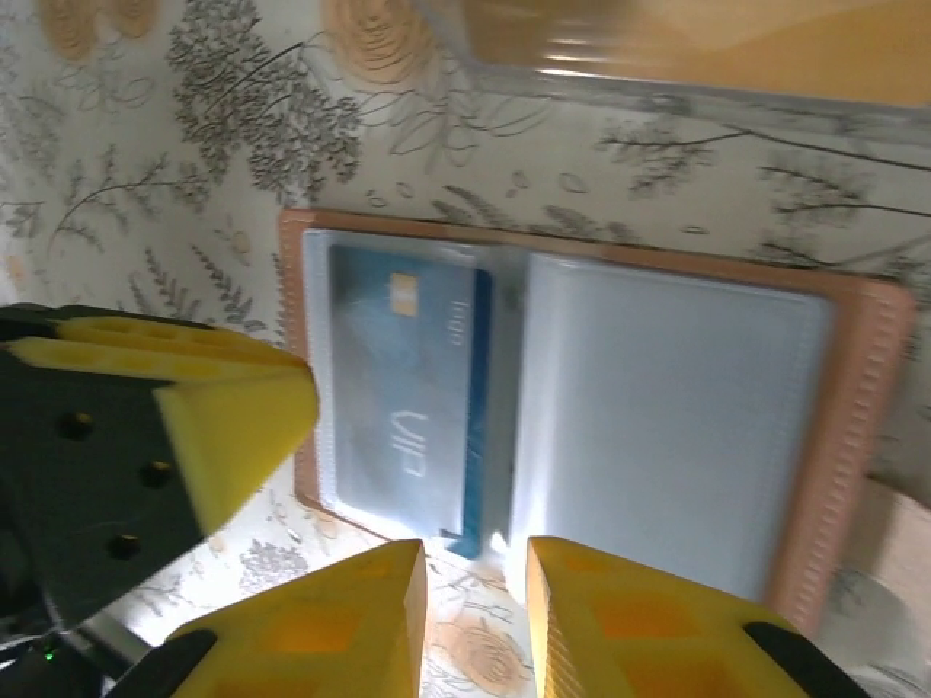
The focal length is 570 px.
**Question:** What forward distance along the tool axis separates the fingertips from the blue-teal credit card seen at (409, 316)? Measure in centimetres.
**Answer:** 7.2cm.

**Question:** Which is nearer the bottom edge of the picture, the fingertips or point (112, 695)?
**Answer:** Point (112, 695).

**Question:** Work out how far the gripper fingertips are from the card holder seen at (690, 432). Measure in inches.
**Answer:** 2.3in.

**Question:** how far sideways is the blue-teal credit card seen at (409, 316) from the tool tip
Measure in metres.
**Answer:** Left 0.017m.

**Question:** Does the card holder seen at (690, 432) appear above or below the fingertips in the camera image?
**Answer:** Above.

